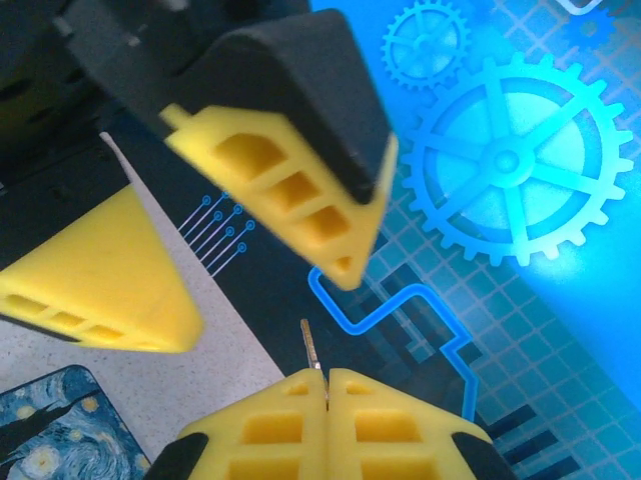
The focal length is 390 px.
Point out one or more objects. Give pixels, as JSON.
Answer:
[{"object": "tiny thin dark metal key", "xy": [309, 346]}]

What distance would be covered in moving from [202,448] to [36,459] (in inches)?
12.51

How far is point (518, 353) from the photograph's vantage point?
56.1 cm

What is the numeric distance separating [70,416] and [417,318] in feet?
1.50

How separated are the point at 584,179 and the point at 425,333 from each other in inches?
12.06

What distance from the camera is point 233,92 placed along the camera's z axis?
2.28 inches

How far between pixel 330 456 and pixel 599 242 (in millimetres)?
589

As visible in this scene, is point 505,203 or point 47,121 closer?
point 47,121

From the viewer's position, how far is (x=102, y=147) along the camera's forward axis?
140 mm

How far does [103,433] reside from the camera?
32.7 cm

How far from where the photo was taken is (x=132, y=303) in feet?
0.41

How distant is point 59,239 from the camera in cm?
11.4

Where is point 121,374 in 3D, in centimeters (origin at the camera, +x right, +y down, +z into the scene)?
(-23.6, 15.4, 45.9)

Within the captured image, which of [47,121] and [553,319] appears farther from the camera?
[553,319]

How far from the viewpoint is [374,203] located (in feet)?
0.25

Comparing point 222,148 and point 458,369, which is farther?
point 458,369

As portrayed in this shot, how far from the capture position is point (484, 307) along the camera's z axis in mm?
572

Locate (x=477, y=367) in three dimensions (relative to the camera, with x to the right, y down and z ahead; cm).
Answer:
(23.1, 18.4, 58.1)
